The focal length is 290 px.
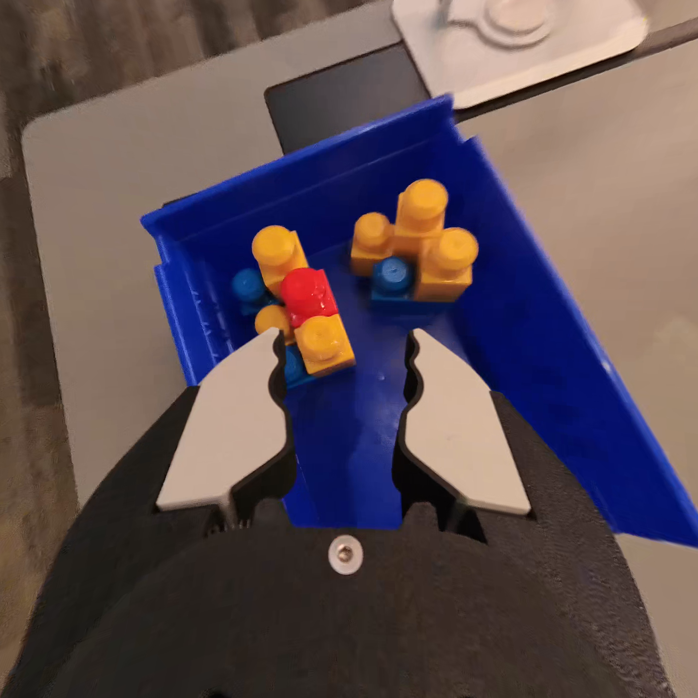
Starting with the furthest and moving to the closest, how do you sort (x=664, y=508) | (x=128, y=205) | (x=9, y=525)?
(x=9, y=525)
(x=128, y=205)
(x=664, y=508)

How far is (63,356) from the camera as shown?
0.279m

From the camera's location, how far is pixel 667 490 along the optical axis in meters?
0.144

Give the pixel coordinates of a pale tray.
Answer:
[529, 45]

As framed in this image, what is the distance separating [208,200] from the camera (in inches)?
7.35

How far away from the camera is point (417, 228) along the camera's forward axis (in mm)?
193

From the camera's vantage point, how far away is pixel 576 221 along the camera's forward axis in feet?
0.890

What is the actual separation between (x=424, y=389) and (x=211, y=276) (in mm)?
206

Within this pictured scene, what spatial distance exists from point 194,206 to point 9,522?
1467 mm

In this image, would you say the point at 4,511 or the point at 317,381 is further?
the point at 4,511

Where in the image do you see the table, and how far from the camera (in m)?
(113,226), 0.300 m

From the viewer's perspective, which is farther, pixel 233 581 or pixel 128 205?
pixel 128 205

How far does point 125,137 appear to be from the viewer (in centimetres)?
31.7

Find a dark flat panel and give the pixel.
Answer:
(340, 102)

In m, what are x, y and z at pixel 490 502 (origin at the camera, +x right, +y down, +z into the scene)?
(0.030, 0.032, 0.062)

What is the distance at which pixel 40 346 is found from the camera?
1076 mm

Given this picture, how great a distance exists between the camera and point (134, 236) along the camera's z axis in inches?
11.68

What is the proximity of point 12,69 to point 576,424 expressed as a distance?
2393 mm

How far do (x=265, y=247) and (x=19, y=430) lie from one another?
143.9 centimetres

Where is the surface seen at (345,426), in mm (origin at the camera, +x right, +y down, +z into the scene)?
(-3, 67, 253)

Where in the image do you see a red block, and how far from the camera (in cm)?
(308, 296), 17.3 cm
